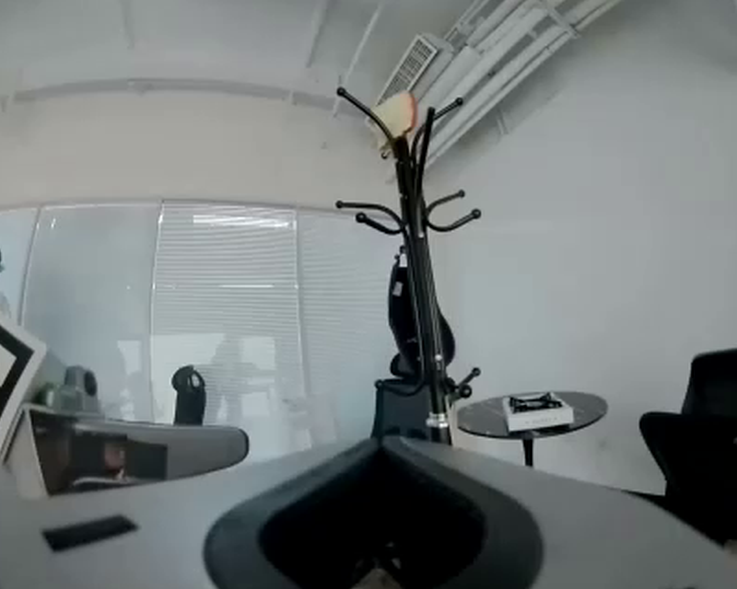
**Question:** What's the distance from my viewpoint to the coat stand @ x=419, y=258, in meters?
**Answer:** 0.540 meters

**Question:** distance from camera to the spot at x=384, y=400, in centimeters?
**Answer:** 156.4 centimeters

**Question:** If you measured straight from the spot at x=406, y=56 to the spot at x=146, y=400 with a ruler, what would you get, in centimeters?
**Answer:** 286.6 centimeters

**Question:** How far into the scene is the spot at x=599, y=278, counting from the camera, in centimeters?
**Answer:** 130.5 centimeters

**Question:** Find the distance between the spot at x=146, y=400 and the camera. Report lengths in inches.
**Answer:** 59.5 inches

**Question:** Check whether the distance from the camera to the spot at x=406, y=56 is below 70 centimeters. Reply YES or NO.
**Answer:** NO

